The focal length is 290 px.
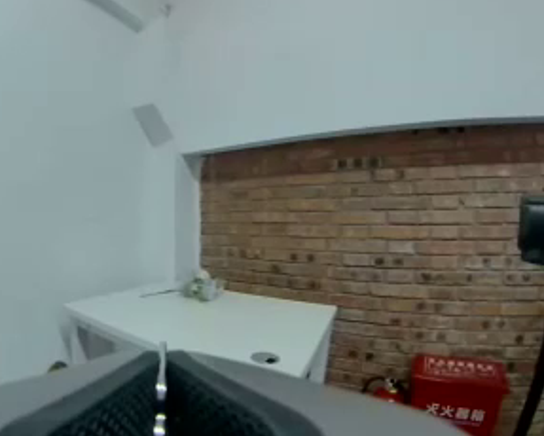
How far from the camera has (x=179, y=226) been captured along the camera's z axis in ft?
4.539

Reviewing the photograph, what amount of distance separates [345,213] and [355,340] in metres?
0.550

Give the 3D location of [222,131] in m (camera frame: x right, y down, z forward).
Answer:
(-0.217, -0.411, 1.326)

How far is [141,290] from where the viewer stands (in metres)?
1.123

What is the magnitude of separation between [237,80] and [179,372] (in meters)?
1.404

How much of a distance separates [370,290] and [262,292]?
1.606ft

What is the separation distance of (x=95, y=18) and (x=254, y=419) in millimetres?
1590

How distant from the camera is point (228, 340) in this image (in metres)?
0.726

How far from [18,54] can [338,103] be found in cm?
126.9

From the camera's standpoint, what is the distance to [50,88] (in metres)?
0.817

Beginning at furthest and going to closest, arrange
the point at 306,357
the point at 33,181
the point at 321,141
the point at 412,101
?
the point at 321,141
the point at 412,101
the point at 33,181
the point at 306,357

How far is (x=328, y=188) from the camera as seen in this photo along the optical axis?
133.6 cm

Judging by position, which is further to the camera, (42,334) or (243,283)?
(243,283)

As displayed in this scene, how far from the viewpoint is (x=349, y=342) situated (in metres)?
1.284

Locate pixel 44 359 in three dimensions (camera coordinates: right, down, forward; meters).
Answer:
(-0.813, 0.568, 0.785)

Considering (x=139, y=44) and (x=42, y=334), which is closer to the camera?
(x=42, y=334)

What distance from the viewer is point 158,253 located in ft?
4.473

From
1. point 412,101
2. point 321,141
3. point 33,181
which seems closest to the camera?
point 33,181

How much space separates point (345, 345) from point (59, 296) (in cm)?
123.6

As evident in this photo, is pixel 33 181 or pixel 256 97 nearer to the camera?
pixel 33 181

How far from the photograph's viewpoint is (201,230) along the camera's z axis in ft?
5.021

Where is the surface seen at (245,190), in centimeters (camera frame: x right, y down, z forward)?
(-12.9, -13.8, 145.9)

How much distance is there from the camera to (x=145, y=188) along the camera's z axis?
1342 mm
